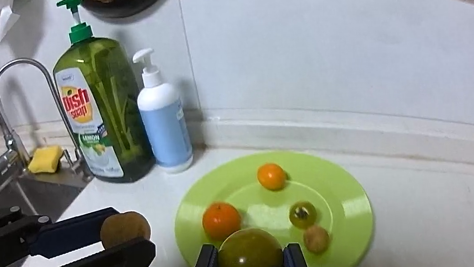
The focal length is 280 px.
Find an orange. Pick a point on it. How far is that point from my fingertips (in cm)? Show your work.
Where the fingertips would meet: at (252, 253), depth: about 12.9 cm
Orange: at (222, 219), depth: about 28.5 cm
Forward = object depth - fingertip depth = 28.5 - 12.9 = 15.6 cm
Right of the fingertips: about -2.9 cm
Down from the fingertips: about 0.8 cm
Distance = sqrt(forward^2 + right^2 + down^2) = sqrt(15.6^2 + (-2.9)^2 + 0.8^2) = 15.9 cm
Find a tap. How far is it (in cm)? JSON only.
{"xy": [14, 153], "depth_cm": 50.3}
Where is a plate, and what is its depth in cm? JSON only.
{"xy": [320, 182], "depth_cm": 34.6}
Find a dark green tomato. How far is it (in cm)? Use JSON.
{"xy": [247, 256], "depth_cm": 11.2}
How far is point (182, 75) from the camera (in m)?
0.41
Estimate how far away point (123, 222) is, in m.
0.14
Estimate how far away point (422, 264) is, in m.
0.24
